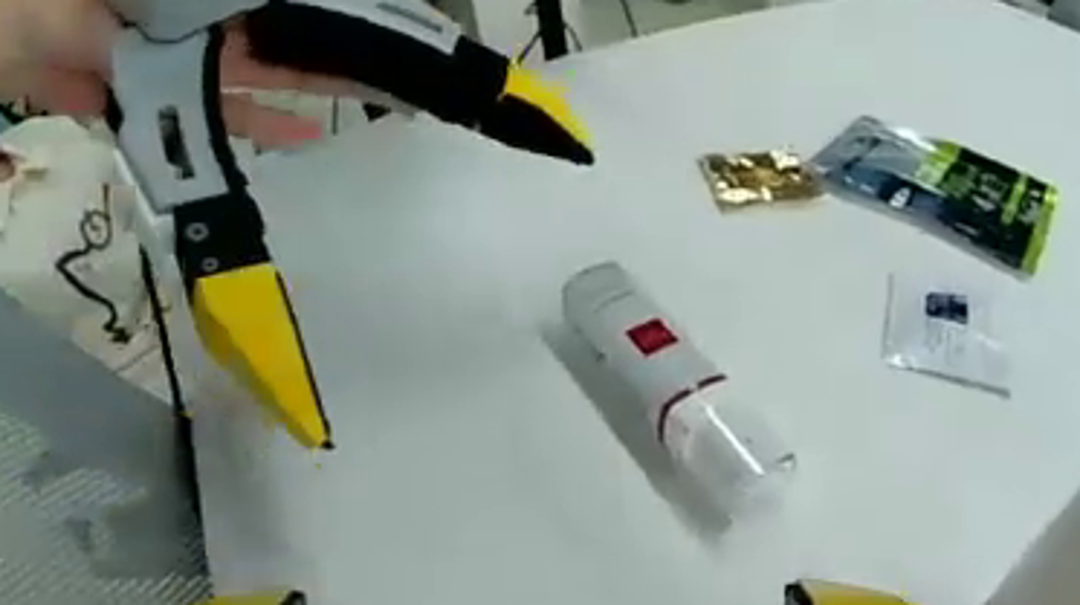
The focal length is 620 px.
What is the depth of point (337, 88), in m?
0.209
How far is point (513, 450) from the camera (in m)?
0.232
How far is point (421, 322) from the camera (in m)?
0.296
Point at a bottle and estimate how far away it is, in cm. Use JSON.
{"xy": [710, 432], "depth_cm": 19.3}
